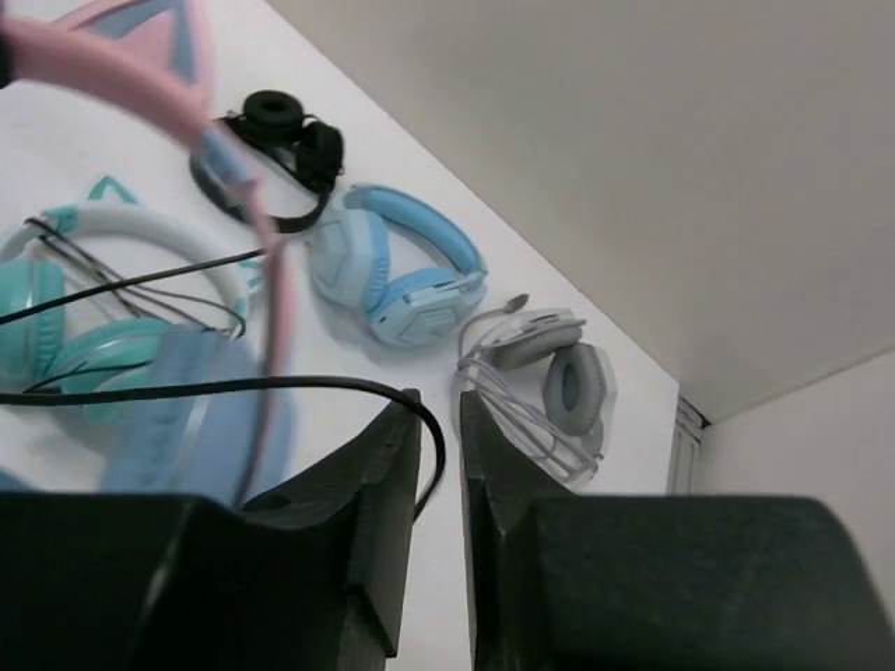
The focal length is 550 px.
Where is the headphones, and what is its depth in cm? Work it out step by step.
Location: (411, 311)
Edge pixels: (325, 210), (465, 319)
Apparent size = √((465 - 325)² + (319 - 210)²) = 177 px
Physical size ≈ 18.3 cm
Distance from the camera = focal length × physical size / apparent size = 550 × 18.3 / 177 = 56.9 cm
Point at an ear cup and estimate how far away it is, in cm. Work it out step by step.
Location: (576, 378)
Edge pixels: (562, 431), (588, 346)
Apparent size = √((588 - 562)² + (431 - 346)²) = 89 px
Physical size ≈ 10.7 cm
Distance from the camera = focal length × physical size / apparent size = 550 × 10.7 / 89 = 66.1 cm
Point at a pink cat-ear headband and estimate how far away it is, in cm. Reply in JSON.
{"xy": [104, 52], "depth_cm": 18.7}
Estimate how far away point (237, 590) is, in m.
0.039
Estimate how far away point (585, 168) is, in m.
0.748
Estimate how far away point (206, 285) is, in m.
0.509
